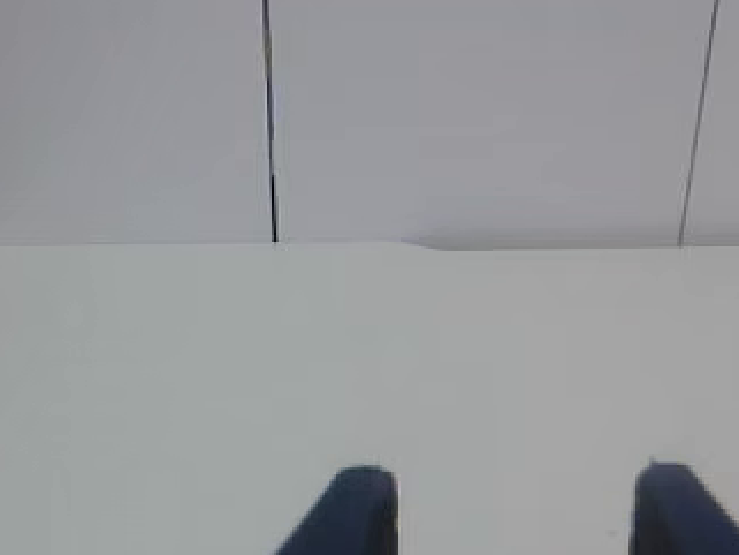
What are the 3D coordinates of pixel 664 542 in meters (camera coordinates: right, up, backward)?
(0.026, -0.023, -0.098)

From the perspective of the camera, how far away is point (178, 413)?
782mm

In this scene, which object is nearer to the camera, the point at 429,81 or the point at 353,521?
the point at 353,521

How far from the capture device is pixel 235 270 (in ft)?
3.177

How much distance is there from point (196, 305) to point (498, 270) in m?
0.254

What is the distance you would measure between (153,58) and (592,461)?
0.466 m

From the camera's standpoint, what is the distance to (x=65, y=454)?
0.742m

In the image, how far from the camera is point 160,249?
3.289 ft

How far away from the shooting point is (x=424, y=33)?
906 millimetres

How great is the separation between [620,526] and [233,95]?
47.1cm

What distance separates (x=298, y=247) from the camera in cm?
100.4

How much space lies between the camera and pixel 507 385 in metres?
0.809

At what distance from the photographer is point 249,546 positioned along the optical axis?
663mm

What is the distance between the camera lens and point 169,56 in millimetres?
911

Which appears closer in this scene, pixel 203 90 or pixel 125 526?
pixel 125 526

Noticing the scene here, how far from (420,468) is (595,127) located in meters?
0.377

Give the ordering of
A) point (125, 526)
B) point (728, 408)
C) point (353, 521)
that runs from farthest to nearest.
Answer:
point (728, 408)
point (125, 526)
point (353, 521)

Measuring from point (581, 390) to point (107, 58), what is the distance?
1.471ft

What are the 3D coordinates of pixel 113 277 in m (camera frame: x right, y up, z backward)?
(-0.206, 0.000, -0.956)

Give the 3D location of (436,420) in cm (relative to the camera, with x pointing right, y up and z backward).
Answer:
(4.6, -9.7, -77.2)

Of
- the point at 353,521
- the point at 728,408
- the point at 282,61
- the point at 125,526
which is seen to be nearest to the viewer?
the point at 353,521

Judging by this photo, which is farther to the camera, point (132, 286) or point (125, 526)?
point (132, 286)

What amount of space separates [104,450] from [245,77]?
32.9cm
